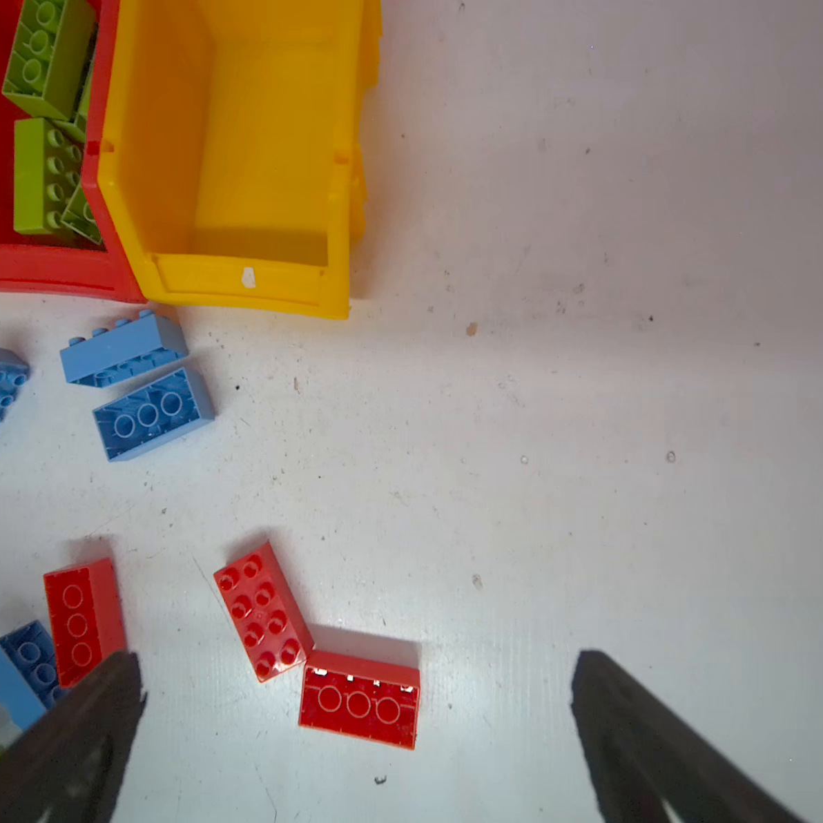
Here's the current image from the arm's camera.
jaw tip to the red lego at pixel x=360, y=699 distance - 186 mm
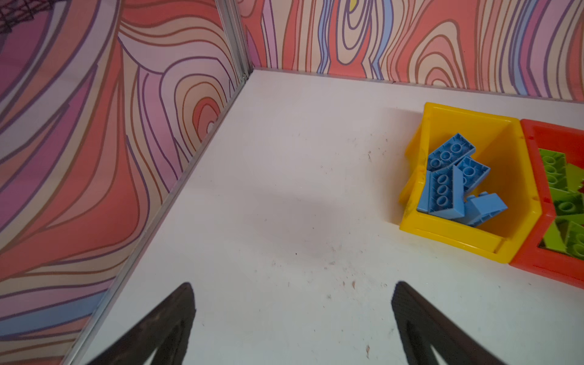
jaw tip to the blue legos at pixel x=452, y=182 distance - 278 mm
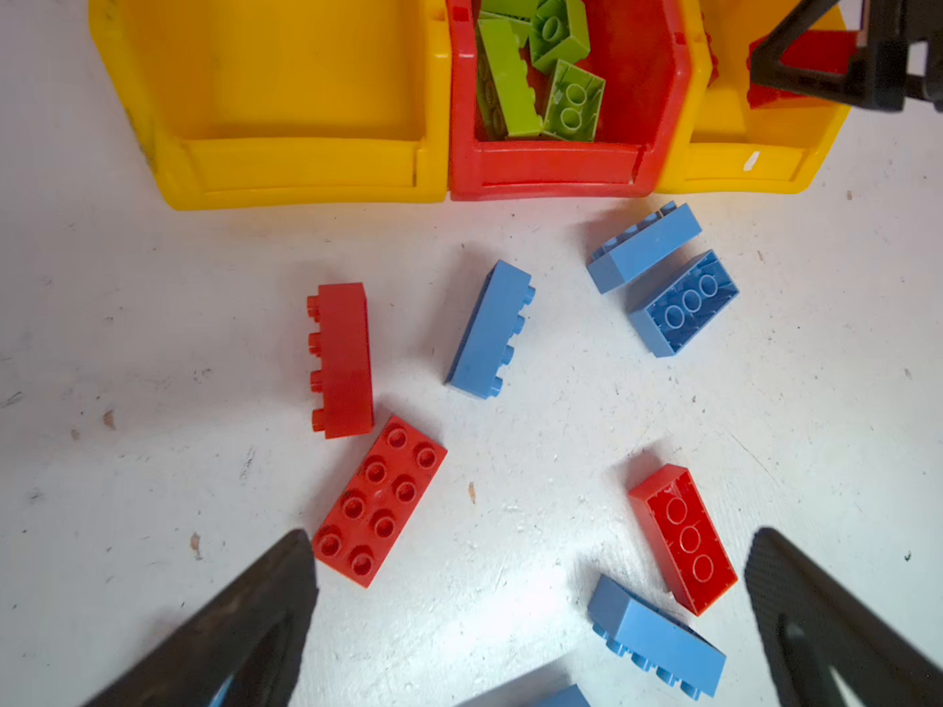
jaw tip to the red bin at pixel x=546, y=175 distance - 184 mm
